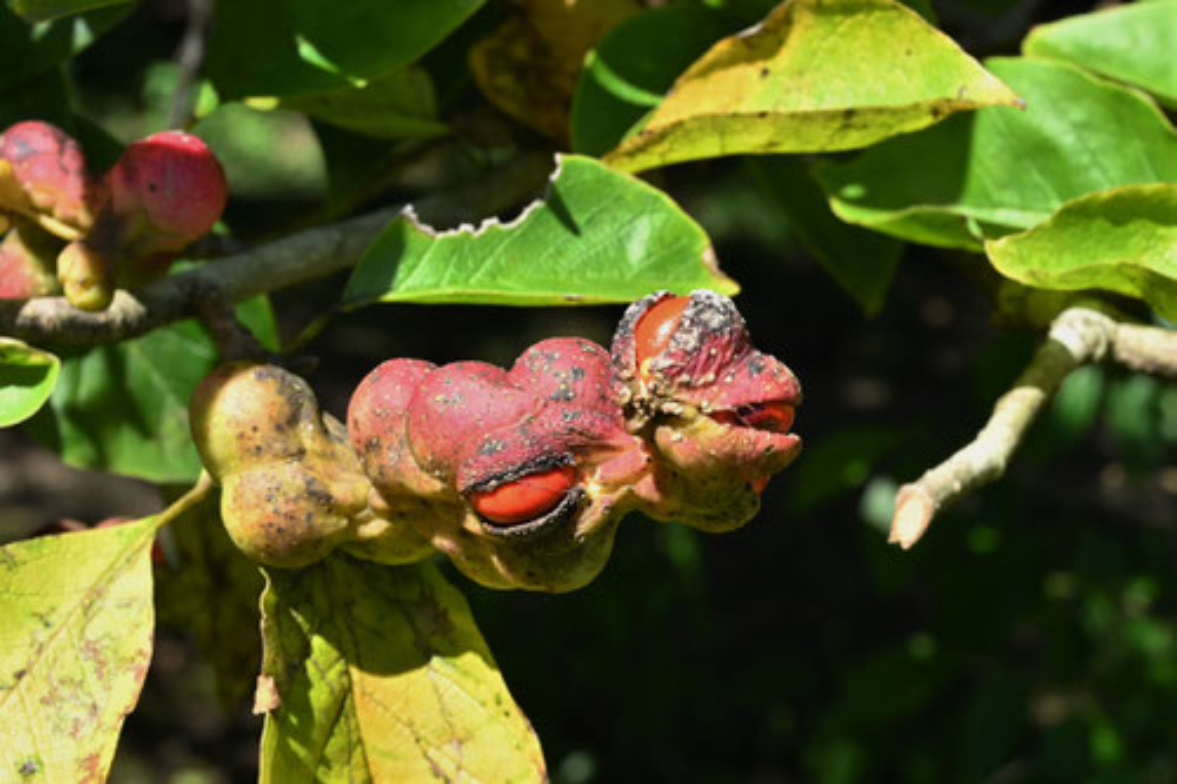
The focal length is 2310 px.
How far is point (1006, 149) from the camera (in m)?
0.312
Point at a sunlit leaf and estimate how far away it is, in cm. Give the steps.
Position in the image: (547, 250)
Endpoints: (354, 274), (702, 231)
Apparent size = √((702 − 354)² + (274 − 231)²) = 351 px
Real size ≈ 4.4 cm
Distance from the camera = focal length × real size ÷ apparent size = 2310 × 4.4 ÷ 351 = 29.0 cm
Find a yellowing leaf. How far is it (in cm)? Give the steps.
Position in the image: (384, 681)
Endpoints: (262, 613), (542, 766)
Apparent size = √((542 − 262)² + (766 − 613)²) = 319 px
Real size ≈ 3.8 cm
Distance from the camera = focal length × real size ÷ apparent size = 2310 × 3.8 ÷ 319 = 27.5 cm
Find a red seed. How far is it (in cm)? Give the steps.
Position in the image: (526, 495)
Endpoints: (479, 512), (575, 479)
Apparent size = √((575 − 479)² + (512 − 479)²) = 102 px
Real size ≈ 1.1 cm
Distance from the camera = focal length × real size ÷ apparent size = 2310 × 1.1 ÷ 102 = 24.9 cm
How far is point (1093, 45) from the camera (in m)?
0.317
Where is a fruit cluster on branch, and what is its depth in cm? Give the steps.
Position in the image: (507, 448)
Endpoints: (220, 481), (799, 401)
Apparent size = √((799 − 220)² + (481 − 401)²) = 585 px
Real size ≈ 6.3 cm
Distance from the camera = focal length × real size ÷ apparent size = 2310 × 6.3 ÷ 585 = 24.9 cm
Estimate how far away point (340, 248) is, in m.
0.320
